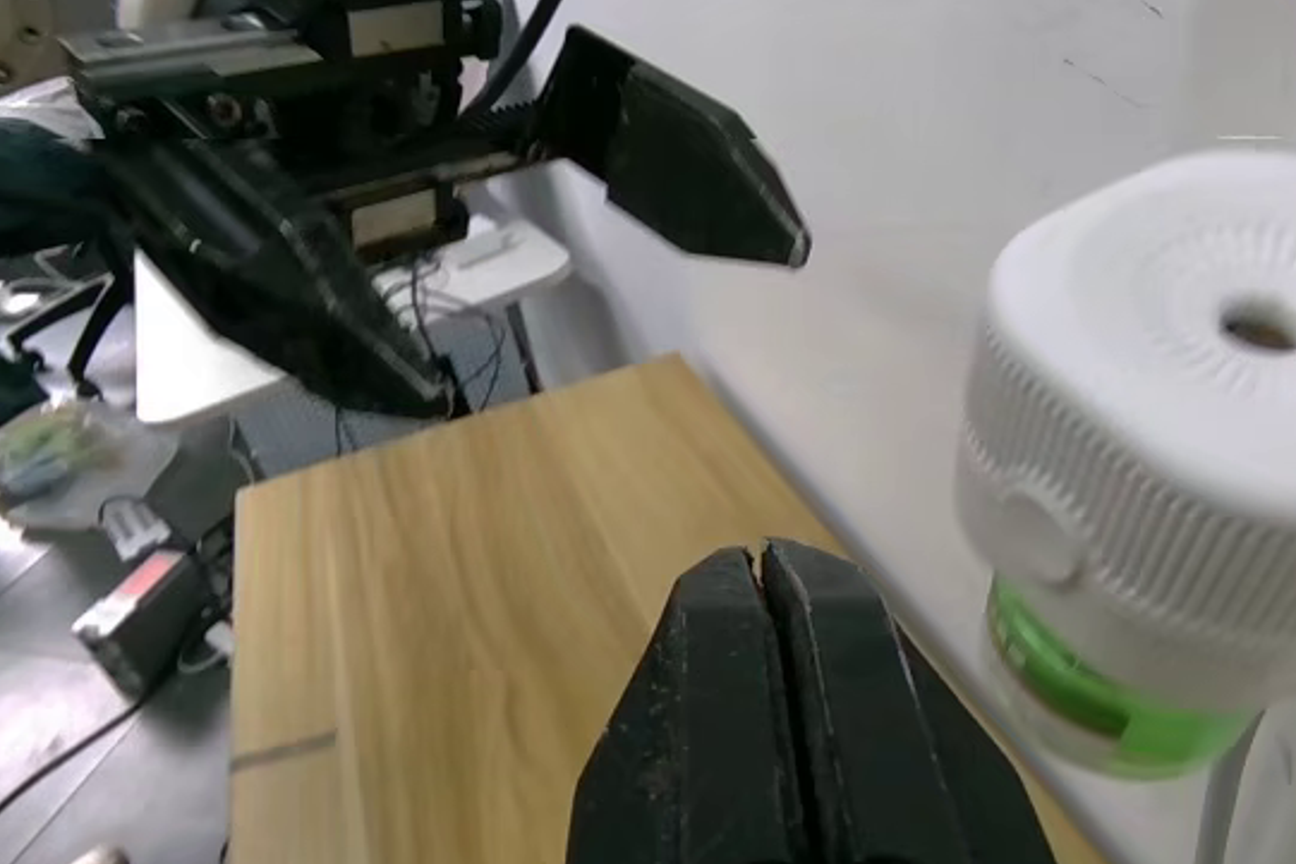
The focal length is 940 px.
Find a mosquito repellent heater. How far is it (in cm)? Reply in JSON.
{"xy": [1203, 453], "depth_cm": 9.9}
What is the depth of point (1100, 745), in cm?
14.6
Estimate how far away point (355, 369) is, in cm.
13.0
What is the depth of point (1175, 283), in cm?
11.4
